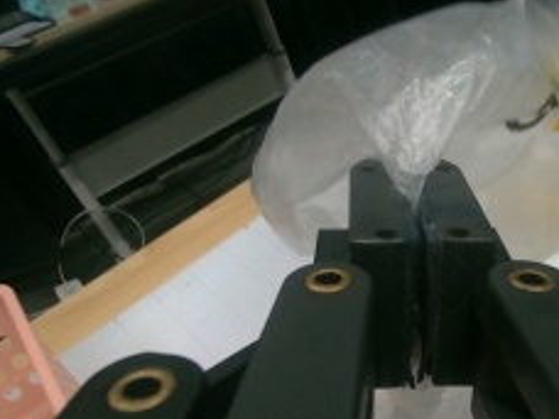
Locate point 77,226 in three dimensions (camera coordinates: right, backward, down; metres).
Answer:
(-0.587, -1.707, 0.054)

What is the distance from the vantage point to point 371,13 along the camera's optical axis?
2.354m

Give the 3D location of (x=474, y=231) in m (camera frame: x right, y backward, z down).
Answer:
(0.033, -0.085, 0.004)

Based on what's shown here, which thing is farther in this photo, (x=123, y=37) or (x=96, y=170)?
(x=96, y=170)

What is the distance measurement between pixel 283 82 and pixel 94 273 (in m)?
0.867

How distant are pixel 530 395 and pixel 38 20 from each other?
1.380m

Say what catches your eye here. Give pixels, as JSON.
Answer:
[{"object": "film", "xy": [410, 113]}]

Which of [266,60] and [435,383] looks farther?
[266,60]

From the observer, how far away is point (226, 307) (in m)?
0.375

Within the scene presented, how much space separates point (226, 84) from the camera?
181.1 cm

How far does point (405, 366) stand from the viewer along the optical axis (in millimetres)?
89

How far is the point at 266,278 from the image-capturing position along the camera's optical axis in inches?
15.18

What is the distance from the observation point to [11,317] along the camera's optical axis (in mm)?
303

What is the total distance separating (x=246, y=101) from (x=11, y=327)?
1.587 meters

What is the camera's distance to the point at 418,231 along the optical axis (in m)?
0.094

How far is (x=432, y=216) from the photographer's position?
0.300 ft

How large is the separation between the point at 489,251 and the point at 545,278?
0.42 inches

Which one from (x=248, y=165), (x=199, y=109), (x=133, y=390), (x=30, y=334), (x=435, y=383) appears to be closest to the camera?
(x=133, y=390)
